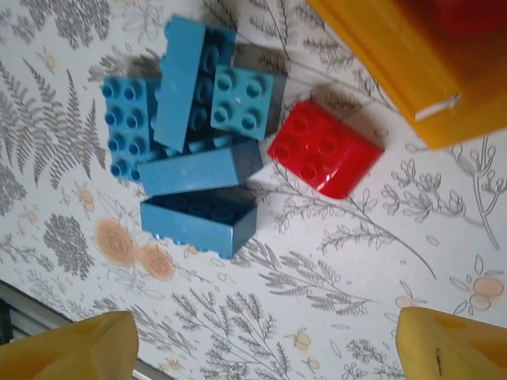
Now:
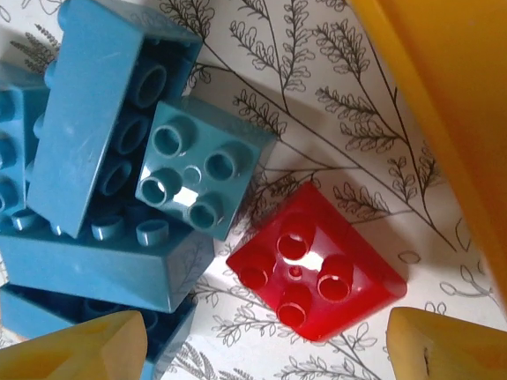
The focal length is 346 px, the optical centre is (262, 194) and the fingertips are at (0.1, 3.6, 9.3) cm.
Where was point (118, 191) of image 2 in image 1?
[201, 129]
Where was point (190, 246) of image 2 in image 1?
[245, 149]
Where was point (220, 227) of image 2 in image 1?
[259, 128]
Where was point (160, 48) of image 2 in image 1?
[214, 36]
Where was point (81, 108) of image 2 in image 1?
[179, 74]
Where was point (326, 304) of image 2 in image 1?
[328, 163]
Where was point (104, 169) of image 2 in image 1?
[192, 110]
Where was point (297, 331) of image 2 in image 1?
[313, 184]
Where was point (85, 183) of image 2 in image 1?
[184, 115]
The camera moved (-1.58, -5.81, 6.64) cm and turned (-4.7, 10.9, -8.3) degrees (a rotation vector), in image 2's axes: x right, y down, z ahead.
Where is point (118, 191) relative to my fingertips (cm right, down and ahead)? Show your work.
Same point in image 1: (201, 129)
Lens distortion: small
With the camera's turn undone = (201, 129) rotated by (4.7, -10.9, 8.3) degrees = (141, 81)
Parallax in y = 81 - 191 = -110 px
Pixels from centre = 81 - 194 = -113 px
Depth = (focal length × move down - pixels from centre × move ahead) / parallax = (346 × (-5.81) - (-113) × 6.64) / (-110) = (-2010.26 - (-750.32)) / (-110) = -1259.94 / (-110) = 11.5 cm
Right of the camera = (x - centre x) × depth / focal length = (118 - 262) × 11.5 / 346 = -4.8 cm
Down from the camera = (y - centre y) × depth / focal length = (191 - 194) × 11.5 / 346 = -0.1 cm
Offset = (right, down, depth) - fingertips = (-4.8, -0.1, 11.5) - (0.1, 3.6, 9.3) = (-4.9, -3.7, 2.2) cm
Would closing now pinch that exact spot? no
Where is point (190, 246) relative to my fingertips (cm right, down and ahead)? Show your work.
Same point in image 1: (245, 149)
Lens distortion: small
With the camera's turn undone = (245, 149) rotated by (4.7, -10.9, 8.3) degrees = (186, 111)
Parallax in y = 111 - 246 = -135 px
Pixels from centre = 111 - 194 = -83 px
Depth = (focal length × move down - pixels from centre × move ahead) / parallax = (346 × (-5.81) - (-83) × 6.64) / (-135) = (-2010.26 - (-551.12)) / (-135) = -1459.14 / (-135) = 10.8 cm
Right of the camera = (x - centre x) × depth / focal length = (190 - 262) × 10.8 / 346 = -2.2 cm
Down from the camera = (y - centre y) × depth / focal length = (246 - 194) × 10.8 / 346 = 1.6 cm
Offset = (right, down, depth) - fingertips = (-2.2, 1.6, 10.8) - (0.1, 3.6, 9.3) = (-2.3, -2.0, 1.5) cm
Would closing now pinch that exact spot? no
